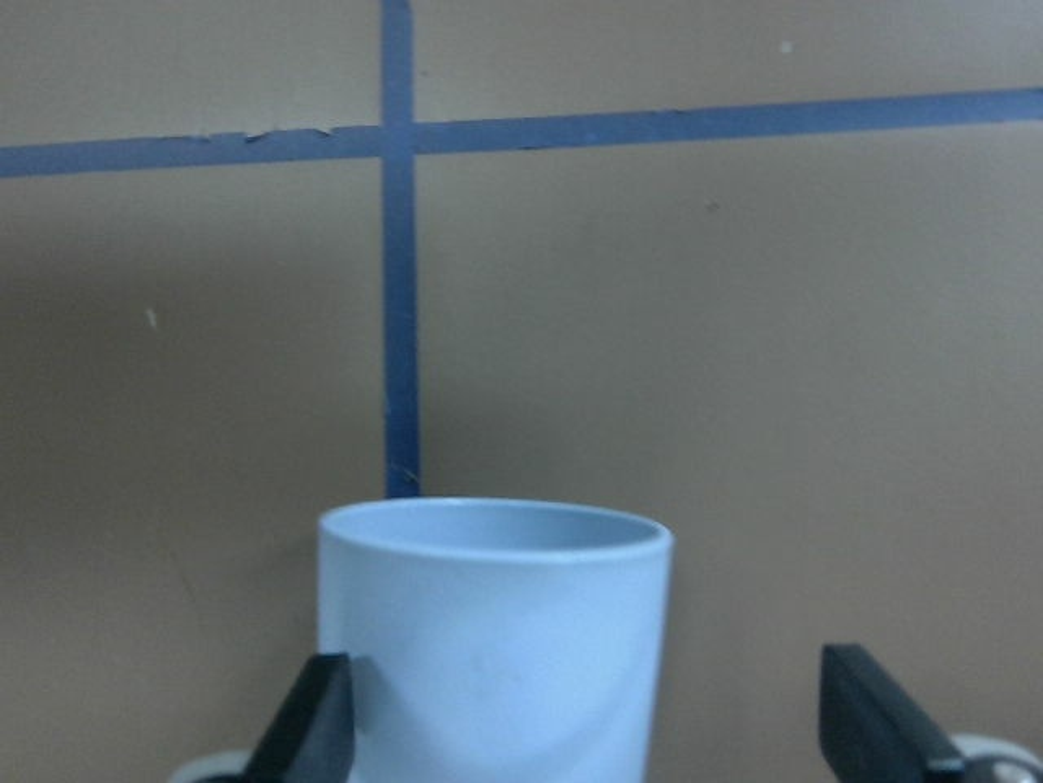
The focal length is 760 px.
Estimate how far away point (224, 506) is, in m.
0.22
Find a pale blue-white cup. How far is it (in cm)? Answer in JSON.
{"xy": [497, 623], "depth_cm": 14.0}
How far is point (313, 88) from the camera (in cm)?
22.8
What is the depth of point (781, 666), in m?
0.21
